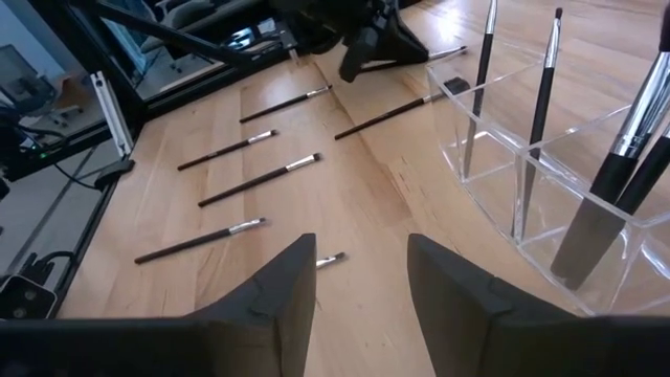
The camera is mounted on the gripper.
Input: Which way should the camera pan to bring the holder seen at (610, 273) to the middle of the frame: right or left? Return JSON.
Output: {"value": "right"}
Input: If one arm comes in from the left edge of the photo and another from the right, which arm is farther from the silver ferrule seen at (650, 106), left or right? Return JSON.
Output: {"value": "left"}
